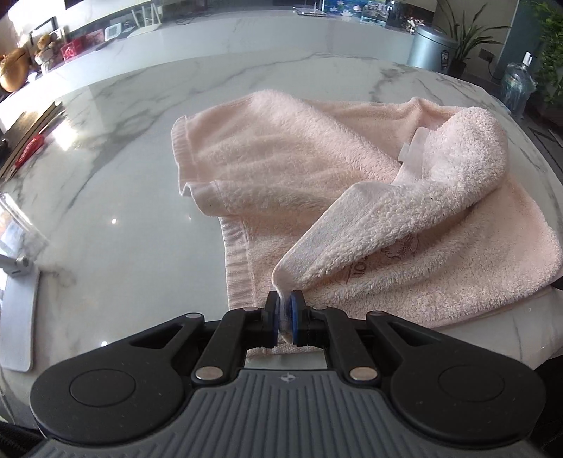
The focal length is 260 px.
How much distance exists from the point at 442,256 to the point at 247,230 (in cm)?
14.4

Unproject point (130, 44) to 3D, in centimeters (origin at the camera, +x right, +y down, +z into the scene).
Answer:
(-84.0, -102.5, 94.6)

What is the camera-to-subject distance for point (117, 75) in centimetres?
37.7

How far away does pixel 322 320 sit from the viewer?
10.0cm

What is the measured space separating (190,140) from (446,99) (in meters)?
0.422

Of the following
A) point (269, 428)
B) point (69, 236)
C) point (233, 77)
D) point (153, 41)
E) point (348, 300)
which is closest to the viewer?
point (269, 428)

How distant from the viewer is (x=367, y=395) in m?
0.050

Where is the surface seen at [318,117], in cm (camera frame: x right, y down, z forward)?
(3.1, -10.9, 22.8)

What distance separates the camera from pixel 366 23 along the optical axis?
3.466 feet

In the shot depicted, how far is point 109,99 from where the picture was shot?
1.048ft

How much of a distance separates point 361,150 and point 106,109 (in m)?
0.376

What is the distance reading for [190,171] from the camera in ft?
0.674

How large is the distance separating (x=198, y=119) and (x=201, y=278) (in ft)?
0.547

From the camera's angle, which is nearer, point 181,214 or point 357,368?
point 357,368

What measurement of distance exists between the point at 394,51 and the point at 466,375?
1.666 m

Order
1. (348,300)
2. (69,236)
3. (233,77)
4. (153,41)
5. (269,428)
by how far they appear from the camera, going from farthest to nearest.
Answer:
(153,41) → (233,77) → (69,236) → (348,300) → (269,428)

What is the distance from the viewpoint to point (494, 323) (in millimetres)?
156

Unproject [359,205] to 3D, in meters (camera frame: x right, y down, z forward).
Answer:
(0.048, -0.019, 0.168)

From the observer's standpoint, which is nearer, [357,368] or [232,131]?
[357,368]

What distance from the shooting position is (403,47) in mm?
1128

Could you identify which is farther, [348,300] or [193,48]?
[193,48]

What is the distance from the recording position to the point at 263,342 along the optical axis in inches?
3.82

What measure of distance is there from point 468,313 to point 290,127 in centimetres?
22.0
